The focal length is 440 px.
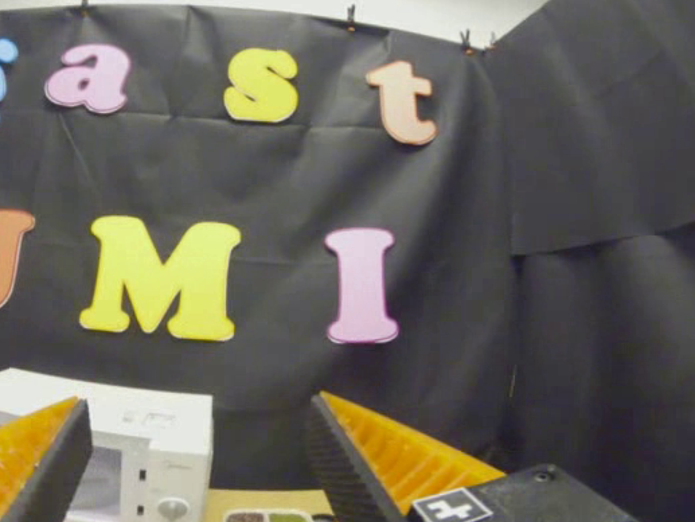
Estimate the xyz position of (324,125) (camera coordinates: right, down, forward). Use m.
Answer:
(-0.043, -0.391, 1.070)

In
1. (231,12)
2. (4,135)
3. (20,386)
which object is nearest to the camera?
(20,386)

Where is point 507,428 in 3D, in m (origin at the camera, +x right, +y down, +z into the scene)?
(0.436, 0.454, 0.951)

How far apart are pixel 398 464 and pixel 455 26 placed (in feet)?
5.101

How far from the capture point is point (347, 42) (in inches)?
45.03

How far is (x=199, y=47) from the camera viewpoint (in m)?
0.991

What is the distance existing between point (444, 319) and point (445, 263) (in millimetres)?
153

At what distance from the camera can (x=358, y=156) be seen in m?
1.056

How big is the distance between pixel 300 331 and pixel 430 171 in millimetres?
548

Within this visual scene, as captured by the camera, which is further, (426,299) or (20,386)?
(426,299)

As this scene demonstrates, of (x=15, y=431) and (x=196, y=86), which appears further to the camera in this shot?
(x=196, y=86)

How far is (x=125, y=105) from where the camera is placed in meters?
0.915

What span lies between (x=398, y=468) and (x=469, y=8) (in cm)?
216.9

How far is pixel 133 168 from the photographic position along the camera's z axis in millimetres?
905

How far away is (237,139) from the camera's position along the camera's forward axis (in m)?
0.996

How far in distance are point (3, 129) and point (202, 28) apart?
0.642m

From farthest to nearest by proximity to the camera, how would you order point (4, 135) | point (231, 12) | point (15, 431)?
point (231, 12), point (4, 135), point (15, 431)

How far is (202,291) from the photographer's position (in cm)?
91.9

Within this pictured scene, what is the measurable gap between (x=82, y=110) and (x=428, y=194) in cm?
90.7

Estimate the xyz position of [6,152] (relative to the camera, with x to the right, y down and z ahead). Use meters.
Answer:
(-0.803, -0.302, 0.764)

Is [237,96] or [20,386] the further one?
[237,96]

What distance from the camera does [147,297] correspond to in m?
0.876

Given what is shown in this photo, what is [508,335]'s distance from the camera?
1021 millimetres
